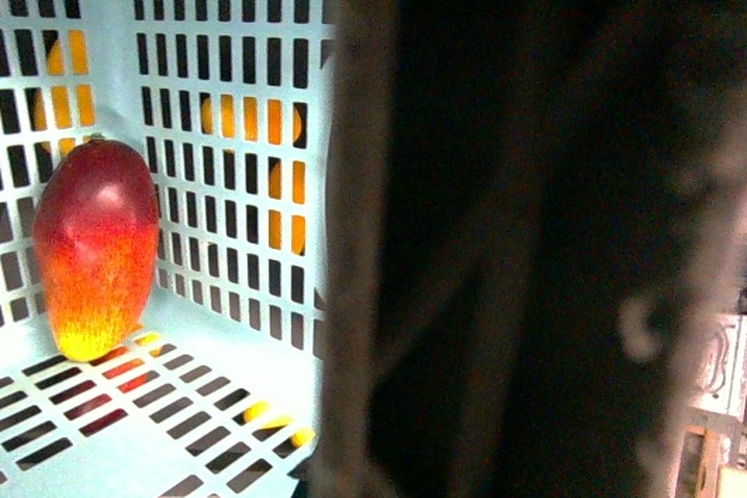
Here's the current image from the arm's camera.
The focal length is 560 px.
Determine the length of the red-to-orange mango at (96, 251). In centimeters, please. It's 12 cm long.
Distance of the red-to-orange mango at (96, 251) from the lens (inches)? Its depth is about 11 in.
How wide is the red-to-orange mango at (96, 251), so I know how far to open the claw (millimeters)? About 59 mm across.
